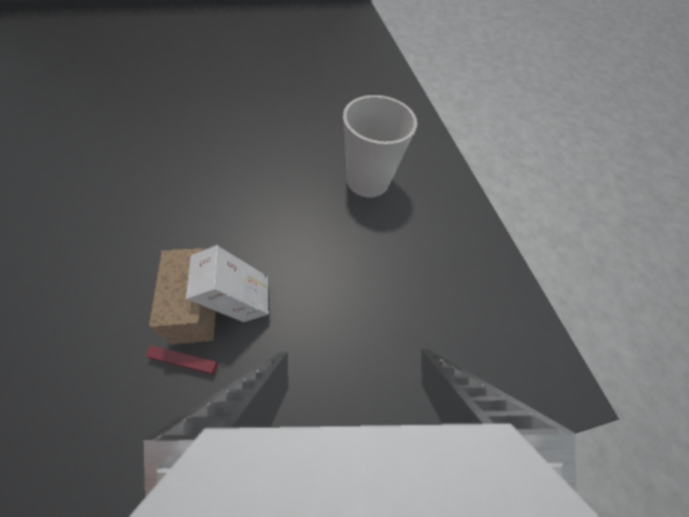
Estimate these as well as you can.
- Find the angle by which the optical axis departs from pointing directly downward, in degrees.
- approx. 31°
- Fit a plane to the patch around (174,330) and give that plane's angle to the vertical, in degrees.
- approx. 1°
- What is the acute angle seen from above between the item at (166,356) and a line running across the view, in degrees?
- approx. 13°
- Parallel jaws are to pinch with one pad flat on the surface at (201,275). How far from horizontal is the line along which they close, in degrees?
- approx. 61°
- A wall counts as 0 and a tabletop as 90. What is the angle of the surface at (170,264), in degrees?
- approx. 90°
